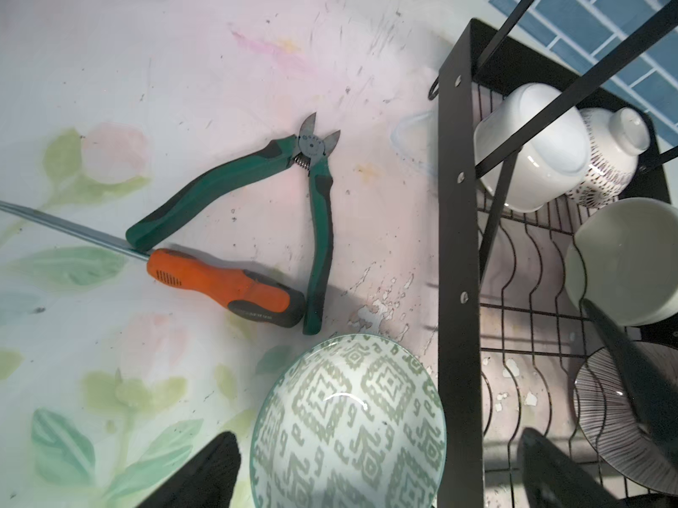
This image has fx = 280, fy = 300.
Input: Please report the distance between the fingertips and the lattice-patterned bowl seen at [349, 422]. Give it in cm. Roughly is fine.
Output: 14cm
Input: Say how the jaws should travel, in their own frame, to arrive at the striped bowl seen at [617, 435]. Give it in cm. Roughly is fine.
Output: 24cm right, then 16cm down, then 12cm forward
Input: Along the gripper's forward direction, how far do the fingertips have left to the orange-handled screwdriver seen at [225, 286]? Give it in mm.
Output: 105mm
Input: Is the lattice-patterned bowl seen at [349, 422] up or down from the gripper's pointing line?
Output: Down
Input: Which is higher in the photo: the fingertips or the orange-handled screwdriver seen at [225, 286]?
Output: The orange-handled screwdriver seen at [225, 286]
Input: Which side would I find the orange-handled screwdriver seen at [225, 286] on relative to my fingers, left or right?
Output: Left
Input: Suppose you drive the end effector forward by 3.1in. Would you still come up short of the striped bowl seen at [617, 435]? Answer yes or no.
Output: Yes
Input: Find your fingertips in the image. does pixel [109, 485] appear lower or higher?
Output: Lower
